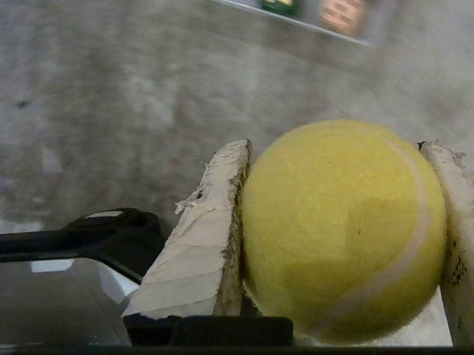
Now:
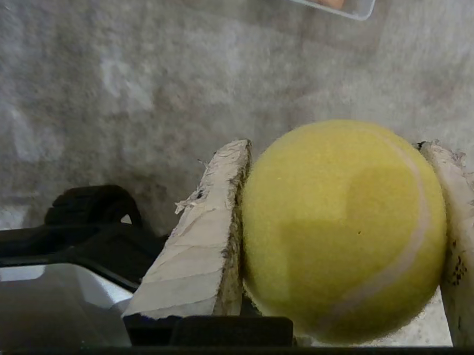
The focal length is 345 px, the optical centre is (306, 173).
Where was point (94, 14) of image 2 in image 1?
[125, 35]
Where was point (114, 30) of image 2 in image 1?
[142, 51]
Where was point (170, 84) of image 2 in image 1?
[190, 101]
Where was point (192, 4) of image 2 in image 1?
[215, 29]
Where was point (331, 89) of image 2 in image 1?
[340, 109]
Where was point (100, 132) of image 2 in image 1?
[121, 144]
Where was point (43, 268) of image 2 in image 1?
[68, 261]
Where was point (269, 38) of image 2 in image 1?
[284, 62]
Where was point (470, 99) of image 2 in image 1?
[471, 122]
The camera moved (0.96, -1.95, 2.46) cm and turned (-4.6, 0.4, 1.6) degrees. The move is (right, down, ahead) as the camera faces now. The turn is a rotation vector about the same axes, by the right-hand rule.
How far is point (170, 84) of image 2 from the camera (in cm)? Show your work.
Match in image 1: (190, 101)
Lens distortion: small
Corrected for the turn = (190, 101) rotated by (4.6, -0.4, -1.6) degrees = (183, 75)
Parallax in x = 183 - 170 = 13 px
Pixels from centre = 183 - 306 = -123 px
Depth = (focal length · move right - pixels from centre · move ahead) / parallax = (345 · 0.96 - (-123) · 2.46) / 13 = (331.2 - (-302.58)) / 13 = 633.78 / 13 = 48.8 cm
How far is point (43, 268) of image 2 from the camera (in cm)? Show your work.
Match in image 1: (68, 261)
Lens distortion: small
Corrected for the turn = (68, 261) rotated by (4.6, -0.4, -1.6) degrees = (71, 239)
Parallax in y = 239 - 268 = -29 px
Pixels from centre = 239 - 173 = 66 px
Depth = (focal length · move down - pixels from centre · move ahead) / parallax = (345 · (-1.95) - 66 · 2.46) / (-29) = (-672.75 - 162.36) / (-29) = -835.11 / (-29) = 28.8 cm
